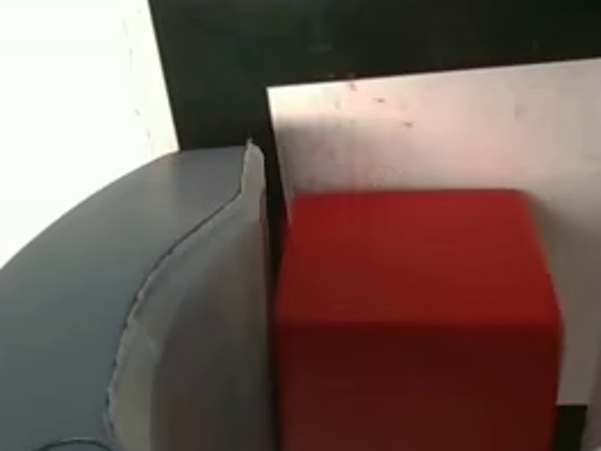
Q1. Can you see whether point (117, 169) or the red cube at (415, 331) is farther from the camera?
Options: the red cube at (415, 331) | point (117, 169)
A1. point (117, 169)

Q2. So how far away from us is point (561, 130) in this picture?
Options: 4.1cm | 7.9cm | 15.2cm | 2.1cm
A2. 15.2cm

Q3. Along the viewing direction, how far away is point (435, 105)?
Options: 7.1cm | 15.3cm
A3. 15.3cm

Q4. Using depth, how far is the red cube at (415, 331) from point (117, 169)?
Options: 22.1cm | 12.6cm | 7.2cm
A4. 7.2cm

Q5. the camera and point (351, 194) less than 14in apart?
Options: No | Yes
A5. Yes

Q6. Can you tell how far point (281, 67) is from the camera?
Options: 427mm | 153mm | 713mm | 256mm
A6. 153mm

